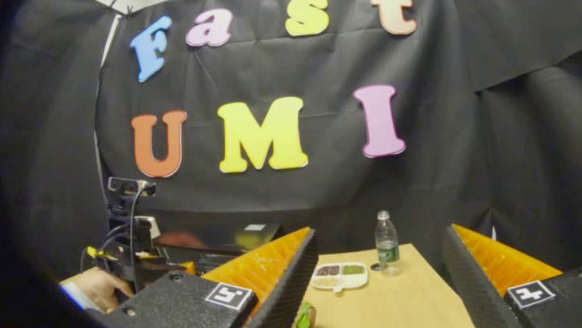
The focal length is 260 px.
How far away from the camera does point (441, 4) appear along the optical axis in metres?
0.872

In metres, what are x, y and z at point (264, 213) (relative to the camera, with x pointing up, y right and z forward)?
(-0.219, -0.112, 1.003)

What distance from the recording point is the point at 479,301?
7.2 centimetres

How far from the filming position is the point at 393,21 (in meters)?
0.921

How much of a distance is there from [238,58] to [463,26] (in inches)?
41.24

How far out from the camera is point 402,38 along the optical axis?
0.919 m

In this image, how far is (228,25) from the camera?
1048 mm

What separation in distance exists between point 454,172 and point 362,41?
29.18 inches

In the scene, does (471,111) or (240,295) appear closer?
(240,295)

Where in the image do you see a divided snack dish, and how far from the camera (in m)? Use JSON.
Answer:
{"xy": [339, 275], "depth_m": 0.683}

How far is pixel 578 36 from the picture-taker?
24.5cm

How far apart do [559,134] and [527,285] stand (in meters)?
0.745

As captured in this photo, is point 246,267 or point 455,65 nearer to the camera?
point 246,267

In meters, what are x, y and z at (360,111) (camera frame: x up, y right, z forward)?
(0.227, 0.264, 0.945)

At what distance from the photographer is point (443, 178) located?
0.900 m

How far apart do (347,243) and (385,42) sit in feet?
3.163

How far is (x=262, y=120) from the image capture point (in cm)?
101.8

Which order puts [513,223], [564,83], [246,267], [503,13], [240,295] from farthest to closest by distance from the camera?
[513,223] > [503,13] > [564,83] > [246,267] > [240,295]
